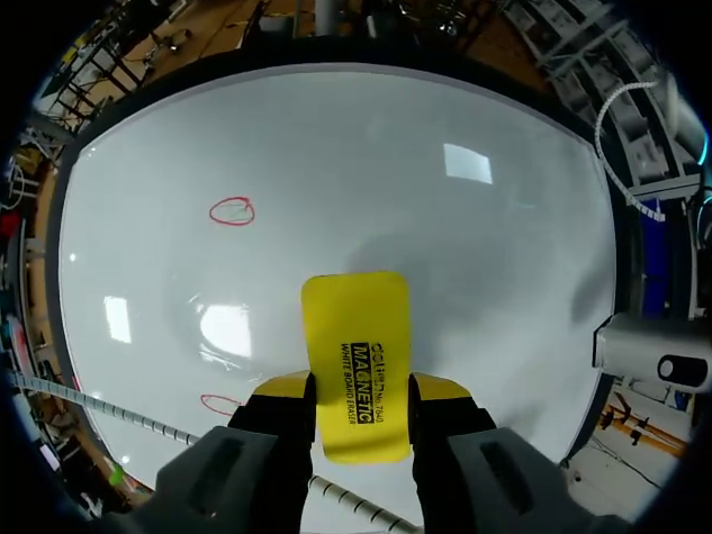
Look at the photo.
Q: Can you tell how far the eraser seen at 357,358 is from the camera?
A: 9.3 centimetres.
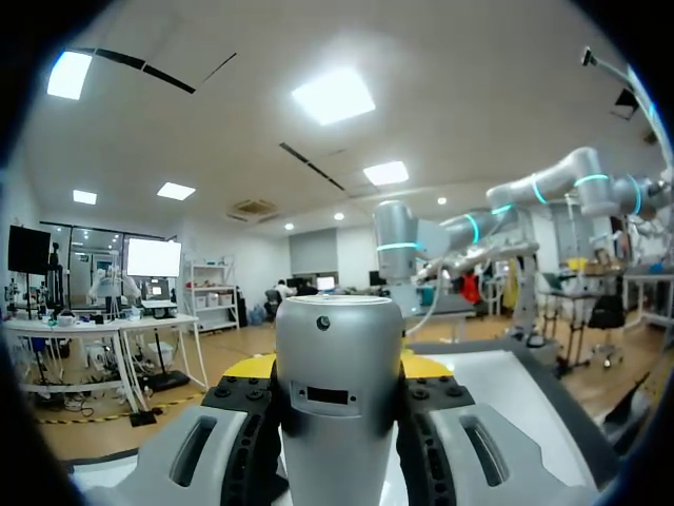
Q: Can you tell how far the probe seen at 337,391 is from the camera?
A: 6.8 centimetres.
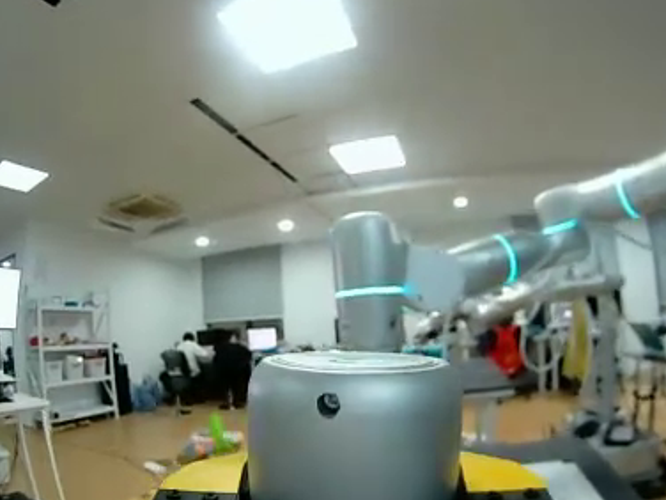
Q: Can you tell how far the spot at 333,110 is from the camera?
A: 272.9 centimetres.
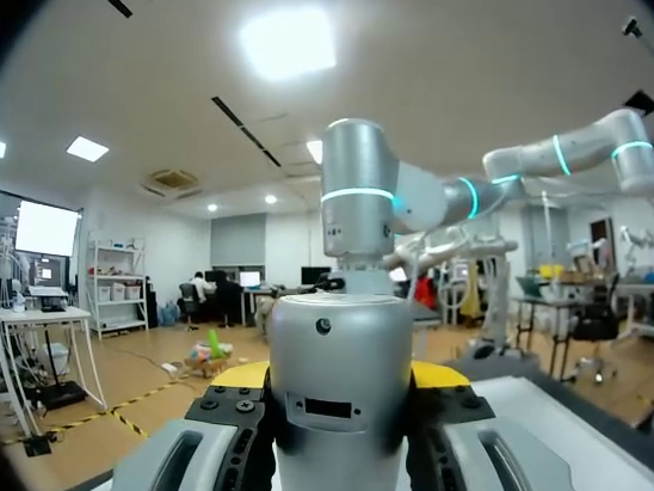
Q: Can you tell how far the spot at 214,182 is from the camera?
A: 391.8 centimetres.
